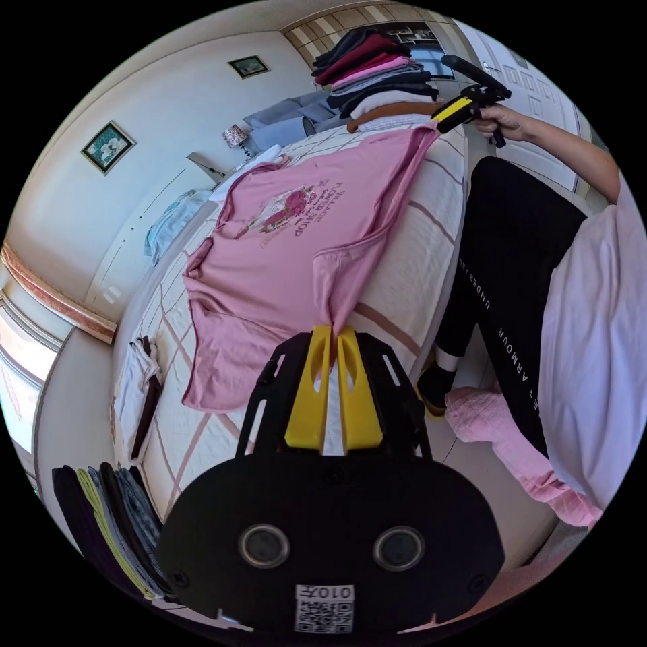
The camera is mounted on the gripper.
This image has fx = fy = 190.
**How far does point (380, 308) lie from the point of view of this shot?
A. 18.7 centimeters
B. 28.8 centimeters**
A

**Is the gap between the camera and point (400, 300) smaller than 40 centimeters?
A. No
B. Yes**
B

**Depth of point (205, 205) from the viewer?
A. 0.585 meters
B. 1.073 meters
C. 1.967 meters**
B

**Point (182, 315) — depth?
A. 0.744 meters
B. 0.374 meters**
B

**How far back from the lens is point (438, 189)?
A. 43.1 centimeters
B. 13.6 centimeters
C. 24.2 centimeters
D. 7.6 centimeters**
C

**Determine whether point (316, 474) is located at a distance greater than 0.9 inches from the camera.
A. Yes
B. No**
A

